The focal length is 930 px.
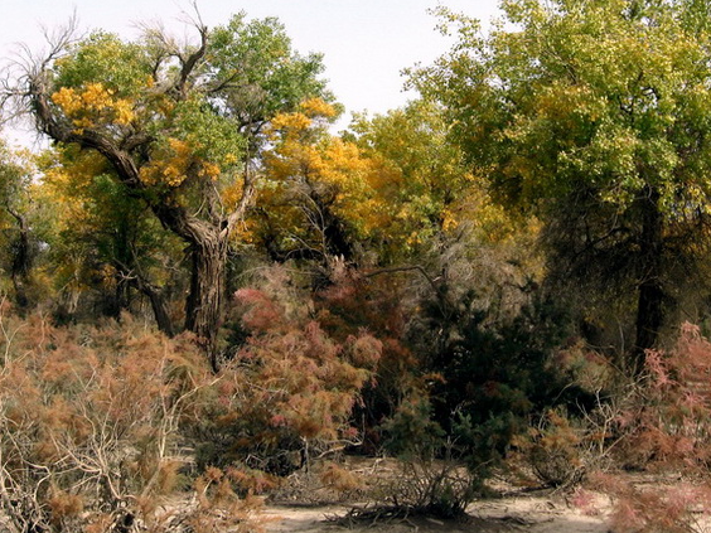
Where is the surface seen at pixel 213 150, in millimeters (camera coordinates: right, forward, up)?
(-3250, 21200, 2657)

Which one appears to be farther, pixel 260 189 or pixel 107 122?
pixel 260 189

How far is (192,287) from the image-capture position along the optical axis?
70.7ft

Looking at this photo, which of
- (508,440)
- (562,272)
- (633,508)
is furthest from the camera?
(562,272)

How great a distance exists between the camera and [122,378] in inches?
350

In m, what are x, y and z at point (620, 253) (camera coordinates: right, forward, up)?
(4.47, 15.64, 0.21)

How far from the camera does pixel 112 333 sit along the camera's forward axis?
61.9 ft

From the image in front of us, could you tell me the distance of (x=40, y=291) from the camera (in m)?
39.3

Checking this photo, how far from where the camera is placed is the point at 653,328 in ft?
50.1

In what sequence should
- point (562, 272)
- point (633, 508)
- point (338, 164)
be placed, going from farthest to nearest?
point (338, 164) > point (562, 272) > point (633, 508)

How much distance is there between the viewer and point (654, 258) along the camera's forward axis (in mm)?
15127

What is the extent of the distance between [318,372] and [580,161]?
4.62 m

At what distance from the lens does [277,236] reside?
2809cm

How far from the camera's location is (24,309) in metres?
31.3

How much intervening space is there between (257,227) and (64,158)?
6.19 metres

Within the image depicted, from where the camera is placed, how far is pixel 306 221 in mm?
27165

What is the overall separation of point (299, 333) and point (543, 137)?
15.3 ft

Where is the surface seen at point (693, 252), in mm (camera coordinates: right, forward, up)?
(5542, 15211, 227)

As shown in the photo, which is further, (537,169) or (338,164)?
(338,164)

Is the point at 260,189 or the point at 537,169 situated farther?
the point at 260,189

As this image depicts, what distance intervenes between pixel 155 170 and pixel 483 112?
9754 millimetres

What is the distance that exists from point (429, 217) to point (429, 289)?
34.7 ft

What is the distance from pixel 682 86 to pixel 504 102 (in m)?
3.01
